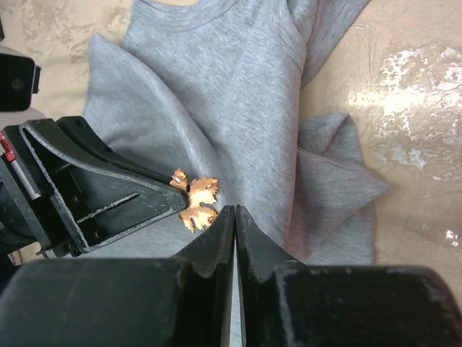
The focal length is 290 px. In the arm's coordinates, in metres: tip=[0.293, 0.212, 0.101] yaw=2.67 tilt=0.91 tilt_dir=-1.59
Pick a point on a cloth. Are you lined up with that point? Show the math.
Cloth: at (196, 93)
Where the gripper would land if it went straight down: (270, 198)
Offset right in the picture ≈ -0.080 m
Offset up in the picture ≈ 0.082 m
Picture right, in the arm's axes = (cos(yaw), sin(yaw)) = (cos(2.67), sin(2.67)) = (-0.891, 0.454)
Picture up, in the arm's axes = (-sin(yaw), cos(yaw)) = (-0.454, -0.891)
Move = offset right · picture right + offset up · picture up = -0.080 · (-0.891, 0.454) + 0.082 · (-0.454, -0.891) = (0.034, -0.109) m
Goal = tip + move = (0.293, 0.212) + (0.034, -0.109) = (0.327, 0.103) m
Distance to move = √(0.034² + (-0.109)²) = 0.114 m
Lined up (within 0.02 m)? 0.114 ≥ 0.02, so no
